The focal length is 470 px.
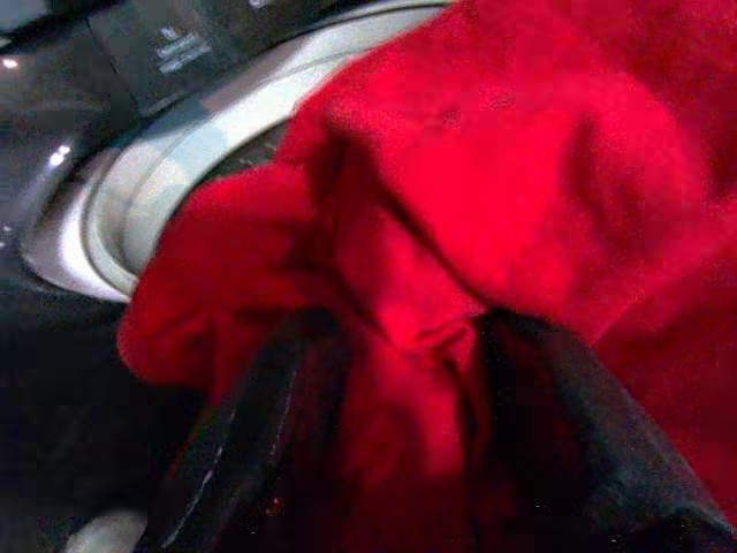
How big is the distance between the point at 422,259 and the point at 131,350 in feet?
0.23

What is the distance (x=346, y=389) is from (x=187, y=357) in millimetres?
41

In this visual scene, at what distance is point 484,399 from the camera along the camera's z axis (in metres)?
0.09

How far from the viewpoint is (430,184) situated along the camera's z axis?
84mm

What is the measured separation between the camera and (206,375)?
0.338ft

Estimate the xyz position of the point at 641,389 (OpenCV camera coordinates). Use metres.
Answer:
(0.048, 0.020, 0.084)

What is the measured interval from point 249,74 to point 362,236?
0.39 m

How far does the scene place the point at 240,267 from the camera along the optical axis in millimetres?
104

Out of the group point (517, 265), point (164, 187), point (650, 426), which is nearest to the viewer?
point (650, 426)

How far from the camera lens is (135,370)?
0.11 metres

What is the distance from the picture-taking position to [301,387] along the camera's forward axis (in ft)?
0.23

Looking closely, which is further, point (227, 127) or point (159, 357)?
point (227, 127)

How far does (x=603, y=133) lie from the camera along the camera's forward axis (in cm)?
8.2

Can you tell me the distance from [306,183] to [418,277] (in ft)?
0.12

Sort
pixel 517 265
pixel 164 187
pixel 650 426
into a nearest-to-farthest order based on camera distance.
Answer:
pixel 650 426 < pixel 517 265 < pixel 164 187

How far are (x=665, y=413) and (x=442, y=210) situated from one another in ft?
0.17

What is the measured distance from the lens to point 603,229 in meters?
0.08

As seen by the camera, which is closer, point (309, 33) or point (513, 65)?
point (513, 65)

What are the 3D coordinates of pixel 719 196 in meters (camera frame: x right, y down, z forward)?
(0.059, -0.014, 0.079)

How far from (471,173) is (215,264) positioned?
2.30 inches

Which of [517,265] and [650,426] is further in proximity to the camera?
[517,265]

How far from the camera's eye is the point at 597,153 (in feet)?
0.27

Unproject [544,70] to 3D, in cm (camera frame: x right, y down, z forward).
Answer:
(3.6, -4.3, 9.7)
